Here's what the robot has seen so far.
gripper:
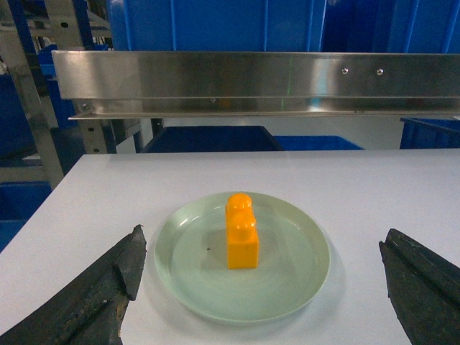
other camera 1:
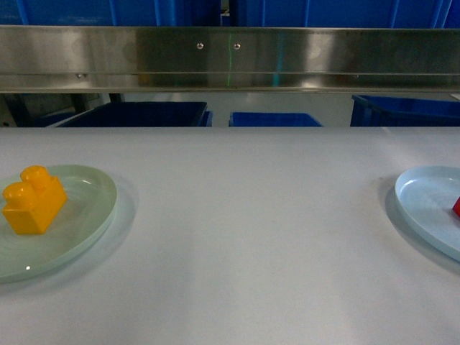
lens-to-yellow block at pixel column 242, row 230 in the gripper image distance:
27cm
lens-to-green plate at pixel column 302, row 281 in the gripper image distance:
28cm
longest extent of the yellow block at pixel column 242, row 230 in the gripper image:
8cm
